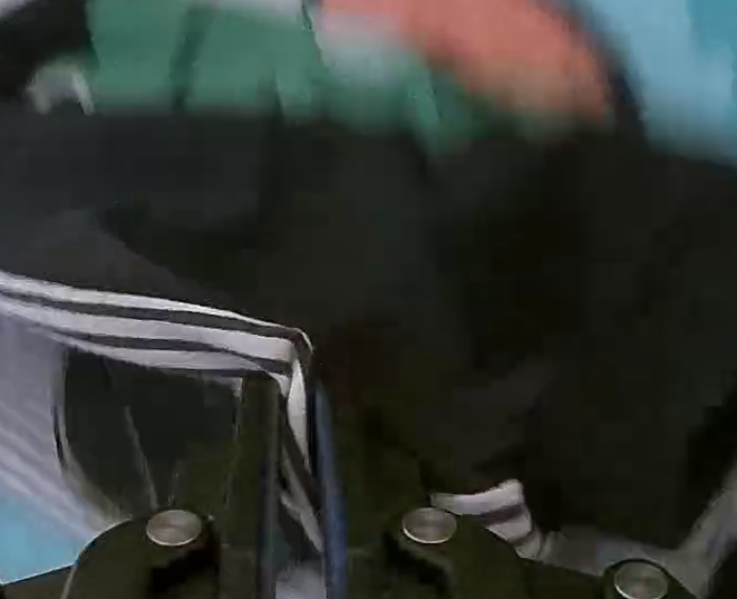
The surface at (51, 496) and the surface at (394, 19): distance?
Estimated: 19.1 centimeters.

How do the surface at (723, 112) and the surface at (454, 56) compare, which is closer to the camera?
The nearer one is the surface at (723, 112).

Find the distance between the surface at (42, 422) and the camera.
20.4 centimeters.

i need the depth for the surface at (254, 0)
About 22.1 centimeters.

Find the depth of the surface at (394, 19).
Close to 20.3 centimeters.

